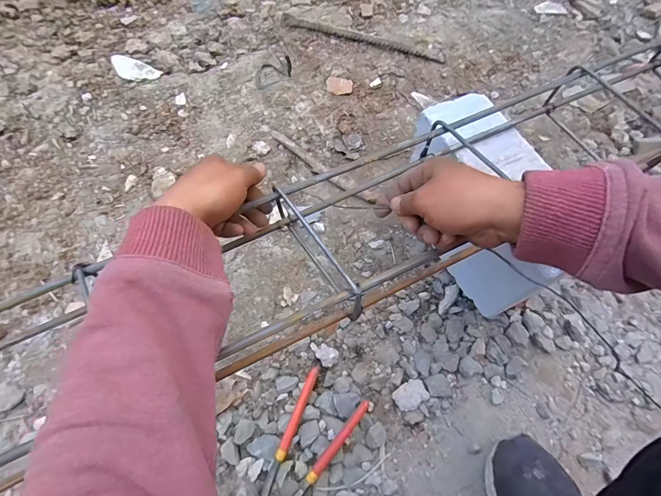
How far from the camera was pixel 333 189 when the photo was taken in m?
0.67

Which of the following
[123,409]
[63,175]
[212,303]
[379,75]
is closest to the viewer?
[123,409]

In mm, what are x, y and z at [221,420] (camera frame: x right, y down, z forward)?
(-149, 235, 489)

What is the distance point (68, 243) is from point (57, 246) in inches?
0.68

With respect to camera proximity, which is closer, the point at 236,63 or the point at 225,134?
the point at 225,134

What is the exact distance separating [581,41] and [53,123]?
114.4 centimetres

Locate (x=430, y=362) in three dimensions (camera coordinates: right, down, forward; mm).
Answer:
(153, 175, 550)

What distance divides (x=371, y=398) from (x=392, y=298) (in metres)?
0.15

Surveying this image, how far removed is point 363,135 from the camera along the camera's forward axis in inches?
27.70

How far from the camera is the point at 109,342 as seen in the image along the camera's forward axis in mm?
207

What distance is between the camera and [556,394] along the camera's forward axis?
53.6 centimetres

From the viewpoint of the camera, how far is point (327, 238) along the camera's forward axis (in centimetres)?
62.5

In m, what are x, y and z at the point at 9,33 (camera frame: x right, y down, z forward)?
(-0.727, -0.485, 0.810)

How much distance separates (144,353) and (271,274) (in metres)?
0.38

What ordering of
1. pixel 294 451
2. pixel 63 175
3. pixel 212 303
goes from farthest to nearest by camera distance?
pixel 63 175 > pixel 294 451 > pixel 212 303

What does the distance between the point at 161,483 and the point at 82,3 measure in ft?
3.64

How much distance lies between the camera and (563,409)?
0.53m

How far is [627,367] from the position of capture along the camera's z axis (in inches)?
21.69

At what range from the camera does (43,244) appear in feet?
2.00

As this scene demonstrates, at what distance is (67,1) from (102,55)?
238 mm

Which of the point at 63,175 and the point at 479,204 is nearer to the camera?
the point at 479,204

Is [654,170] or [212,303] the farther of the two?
[654,170]

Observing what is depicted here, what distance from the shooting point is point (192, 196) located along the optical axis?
271 millimetres
